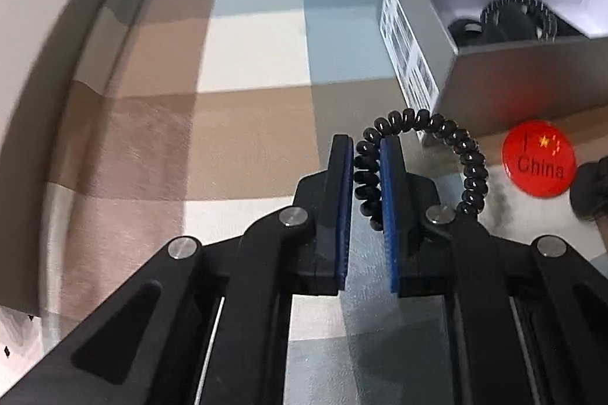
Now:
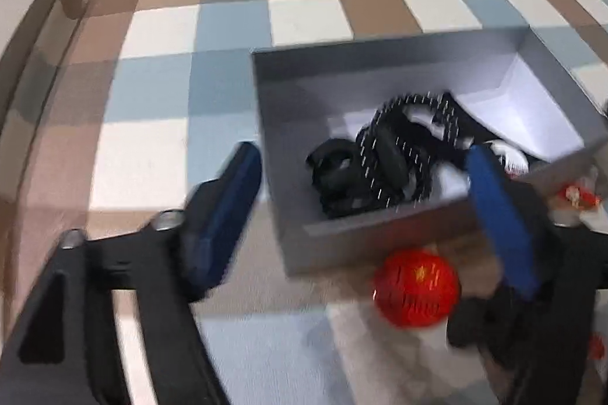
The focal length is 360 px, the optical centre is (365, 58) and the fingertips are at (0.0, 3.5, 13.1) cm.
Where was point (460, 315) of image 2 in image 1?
[579, 183]
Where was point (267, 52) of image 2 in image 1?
out of view
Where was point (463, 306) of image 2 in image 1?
[581, 175]
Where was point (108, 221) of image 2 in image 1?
[220, 102]
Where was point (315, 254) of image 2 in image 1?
[462, 92]
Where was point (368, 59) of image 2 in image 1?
out of view
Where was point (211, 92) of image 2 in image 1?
out of view
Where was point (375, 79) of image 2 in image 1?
out of view
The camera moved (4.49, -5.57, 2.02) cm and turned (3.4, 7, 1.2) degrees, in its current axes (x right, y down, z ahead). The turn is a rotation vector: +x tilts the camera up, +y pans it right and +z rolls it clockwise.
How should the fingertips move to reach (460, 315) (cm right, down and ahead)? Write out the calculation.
Match in image 1: (579, 183)
Lens distortion: too large to triangulate
Depth ≈ 13.7 cm
Right of the camera ≈ 4.6 cm
Down from the camera ≈ 12.4 cm
Offset = (right, down, depth) - fingertips = (4.6, 12.4, 13.7) - (0.0, 3.5, 13.1) = (4.6, 8.9, 0.6) cm
Between the fingers? no
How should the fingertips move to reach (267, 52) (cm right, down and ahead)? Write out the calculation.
Match in image 1: out of view, so can't triangulate
Depth ≈ 17.5 cm
Right of the camera = (x - centre x) * depth / focal length = (267 - 365) * 17.5 / 360 = -4.8 cm
Down from the camera = (y - centre y) * depth / focal length = (52 - 58) * 17.5 / 360 = -0.3 cm
Offset = (right, down, depth) - fingertips = (-4.8, -0.3, 17.5) - (0.0, 3.5, 13.1) = (-4.8, -3.8, 4.4) cm
Between the fingers? no
